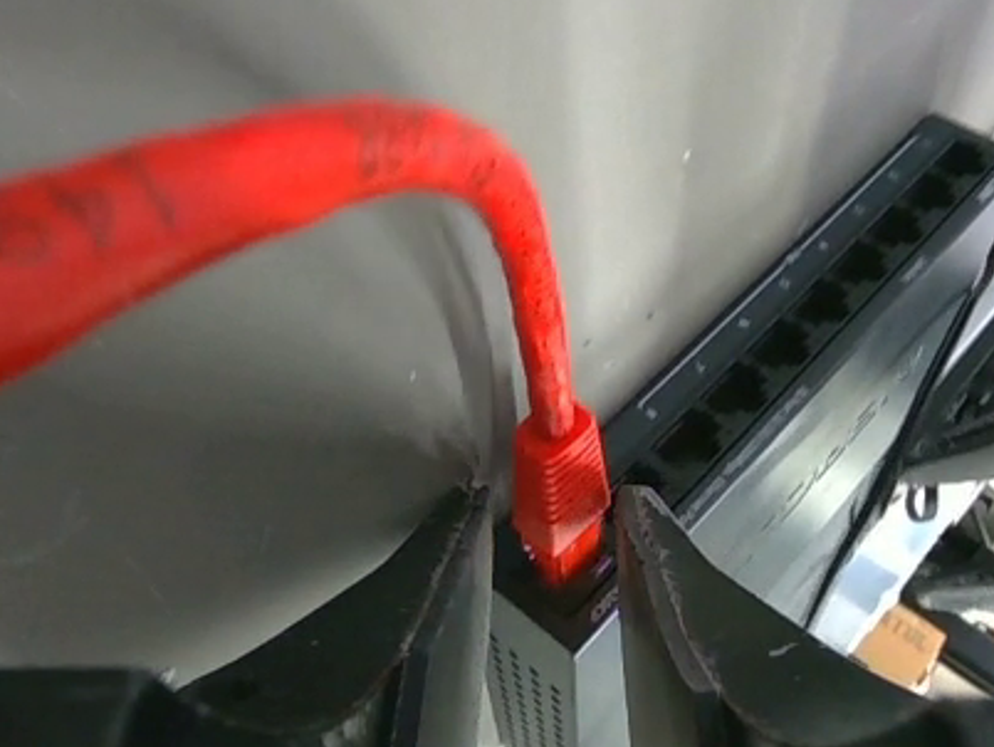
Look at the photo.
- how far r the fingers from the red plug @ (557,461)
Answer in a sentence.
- The gap between the jaw tips and the red plug @ (557,461) is about 1.8 cm.
